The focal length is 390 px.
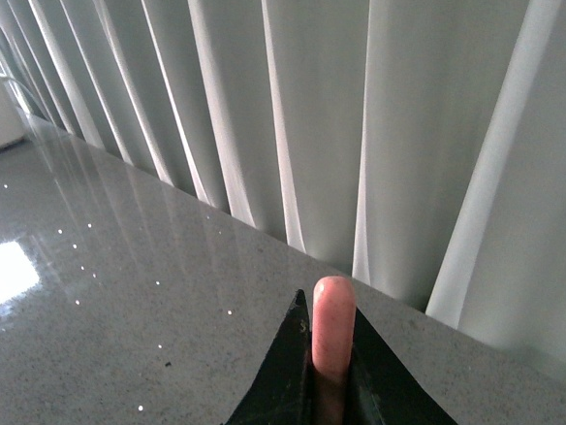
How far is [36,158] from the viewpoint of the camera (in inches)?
44.68

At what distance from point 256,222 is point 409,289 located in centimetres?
30.2

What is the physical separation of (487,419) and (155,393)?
1.262 feet

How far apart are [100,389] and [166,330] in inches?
4.32

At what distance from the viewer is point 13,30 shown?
1.13 m

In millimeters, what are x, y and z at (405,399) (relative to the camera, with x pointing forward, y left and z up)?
(63, -20, -31)

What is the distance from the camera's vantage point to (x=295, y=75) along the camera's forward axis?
0.47 metres

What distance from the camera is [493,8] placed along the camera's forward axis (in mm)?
333

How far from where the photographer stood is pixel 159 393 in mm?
474

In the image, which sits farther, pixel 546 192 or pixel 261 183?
pixel 261 183

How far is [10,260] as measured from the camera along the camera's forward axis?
0.73 m

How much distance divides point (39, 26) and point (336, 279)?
4.095 ft

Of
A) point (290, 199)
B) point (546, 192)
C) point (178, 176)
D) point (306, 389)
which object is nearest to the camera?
point (306, 389)

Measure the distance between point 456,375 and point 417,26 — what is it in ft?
1.28

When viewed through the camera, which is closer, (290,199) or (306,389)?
(306,389)

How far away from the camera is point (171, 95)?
2.207ft

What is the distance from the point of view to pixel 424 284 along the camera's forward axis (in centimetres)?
53.9

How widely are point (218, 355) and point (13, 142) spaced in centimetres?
116.1

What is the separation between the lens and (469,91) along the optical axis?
38.2 cm

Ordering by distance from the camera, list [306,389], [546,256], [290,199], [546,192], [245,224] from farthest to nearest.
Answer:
[245,224] > [290,199] > [546,256] > [546,192] > [306,389]

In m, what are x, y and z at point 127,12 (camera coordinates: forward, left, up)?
(0.665, 0.271, 0.349)

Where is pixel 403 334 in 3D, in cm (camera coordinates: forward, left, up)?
(51.3, -16.0, -16.2)

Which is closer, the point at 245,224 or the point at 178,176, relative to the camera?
the point at 245,224
